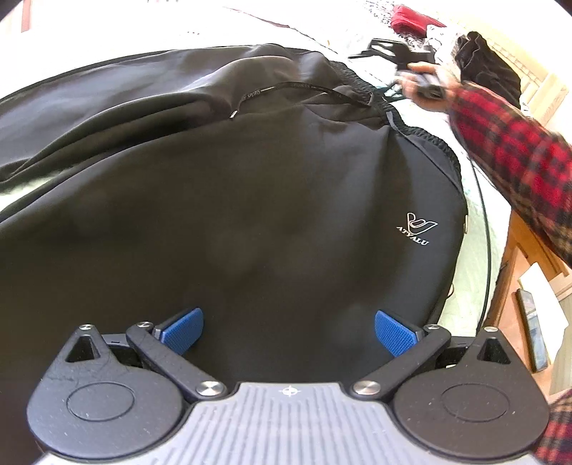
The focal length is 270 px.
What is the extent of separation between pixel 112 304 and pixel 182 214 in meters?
0.077

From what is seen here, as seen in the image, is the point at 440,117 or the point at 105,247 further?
the point at 440,117

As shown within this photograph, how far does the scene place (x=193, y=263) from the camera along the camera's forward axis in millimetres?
162

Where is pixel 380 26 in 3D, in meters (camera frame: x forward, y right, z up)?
(0.555, 0.266, 0.648)

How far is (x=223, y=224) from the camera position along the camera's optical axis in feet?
0.585

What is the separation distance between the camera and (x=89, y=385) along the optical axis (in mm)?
49

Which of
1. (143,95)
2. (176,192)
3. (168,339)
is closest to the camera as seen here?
(168,339)

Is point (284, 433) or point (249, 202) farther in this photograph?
point (249, 202)

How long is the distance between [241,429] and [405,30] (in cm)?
85.4

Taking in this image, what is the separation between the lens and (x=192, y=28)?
48.3 centimetres

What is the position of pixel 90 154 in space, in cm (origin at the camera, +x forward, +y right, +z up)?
(16.1, -16.0, 7.4)

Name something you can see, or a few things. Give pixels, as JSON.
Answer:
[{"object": "thin cable", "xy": [487, 231]}, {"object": "waistband", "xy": [421, 133]}, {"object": "red plaid sleeve", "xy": [507, 142]}, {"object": "white logo", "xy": [417, 228]}, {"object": "drawstring", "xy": [286, 88]}, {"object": "wooden bedside table", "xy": [528, 249]}]

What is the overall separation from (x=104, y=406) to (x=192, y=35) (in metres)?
0.675

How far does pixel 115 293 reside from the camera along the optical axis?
0.138 metres

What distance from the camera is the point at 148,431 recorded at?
0.040 metres

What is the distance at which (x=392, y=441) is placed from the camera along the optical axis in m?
0.040

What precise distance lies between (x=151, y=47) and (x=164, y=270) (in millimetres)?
466

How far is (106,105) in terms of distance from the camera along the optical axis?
8.32 inches
